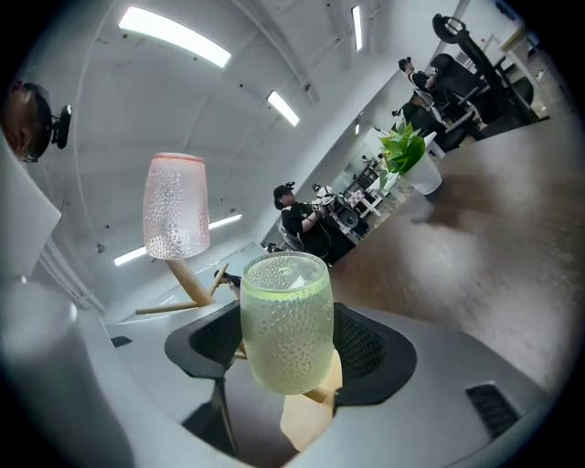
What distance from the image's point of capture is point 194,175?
11.6 cm

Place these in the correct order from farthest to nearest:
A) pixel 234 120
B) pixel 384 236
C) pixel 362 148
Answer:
pixel 362 148, pixel 234 120, pixel 384 236

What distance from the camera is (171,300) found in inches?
95.42

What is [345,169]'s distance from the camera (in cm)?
522.3

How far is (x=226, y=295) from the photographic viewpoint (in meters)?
3.324

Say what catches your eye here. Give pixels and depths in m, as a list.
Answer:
- green dimpled cup (285, 314): 0.069 m

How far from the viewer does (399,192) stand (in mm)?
818

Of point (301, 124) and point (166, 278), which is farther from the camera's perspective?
point (301, 124)

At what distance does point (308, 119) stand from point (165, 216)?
4881 millimetres

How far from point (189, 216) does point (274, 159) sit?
188.70 inches

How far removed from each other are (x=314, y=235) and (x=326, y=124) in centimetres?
403.1

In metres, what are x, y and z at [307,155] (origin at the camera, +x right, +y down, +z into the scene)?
(0.544, -2.437, 3.922)

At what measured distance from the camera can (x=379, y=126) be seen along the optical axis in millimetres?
4058

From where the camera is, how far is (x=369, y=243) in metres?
0.450

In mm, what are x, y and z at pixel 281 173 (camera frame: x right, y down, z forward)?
(-263, -2036, 4353)

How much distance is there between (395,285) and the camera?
0.693 feet

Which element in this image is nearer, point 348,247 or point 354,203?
point 348,247

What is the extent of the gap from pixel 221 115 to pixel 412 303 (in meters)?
3.463
